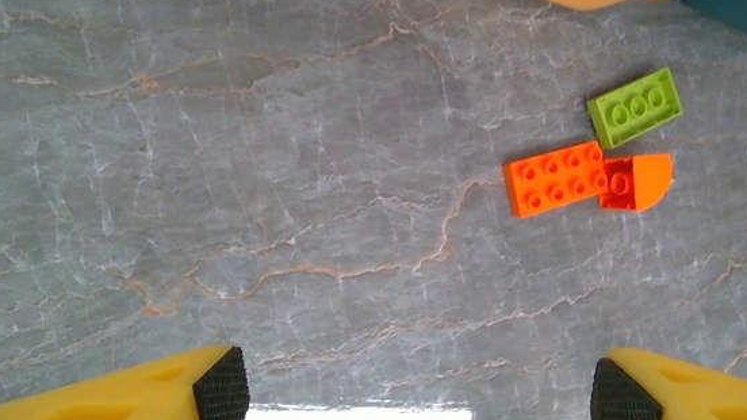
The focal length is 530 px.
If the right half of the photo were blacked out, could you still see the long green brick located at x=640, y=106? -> No.
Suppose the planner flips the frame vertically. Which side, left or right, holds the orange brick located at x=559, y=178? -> Right.
